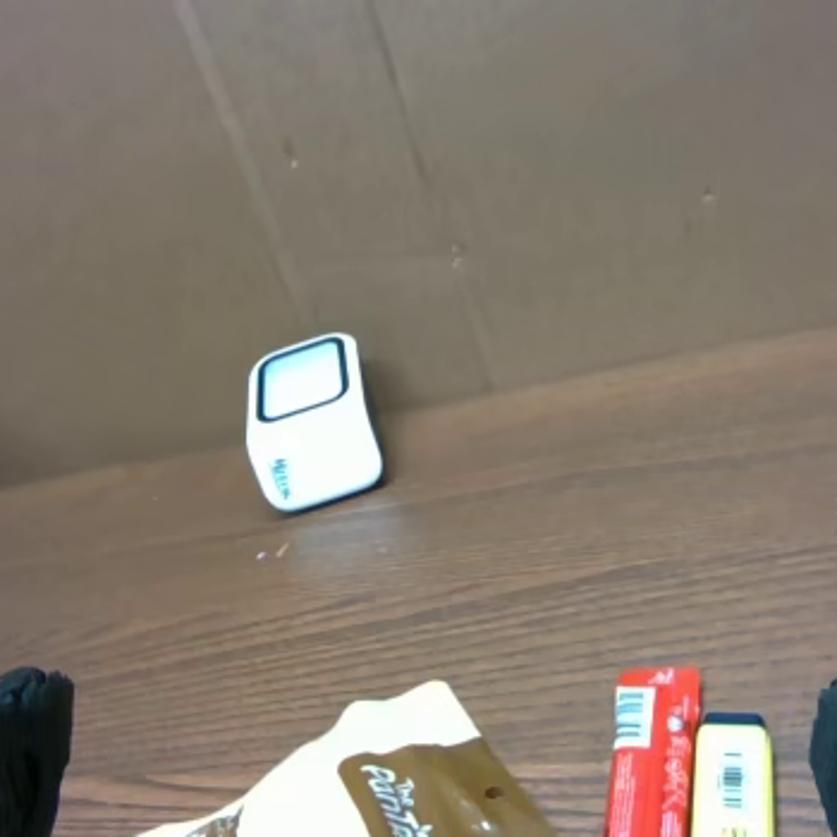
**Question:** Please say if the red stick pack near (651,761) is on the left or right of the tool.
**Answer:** The answer is right.

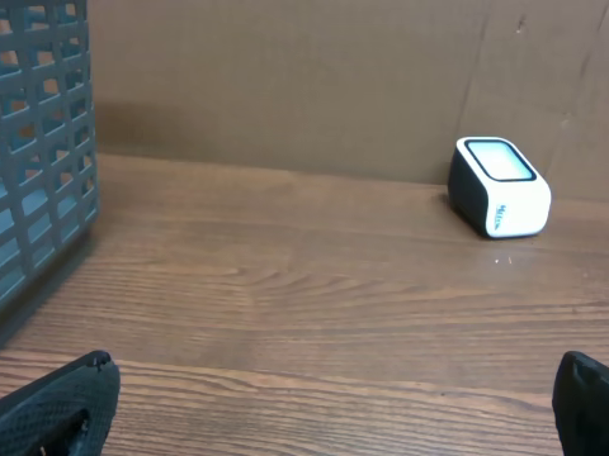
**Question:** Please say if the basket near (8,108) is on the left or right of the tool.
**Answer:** The answer is left.

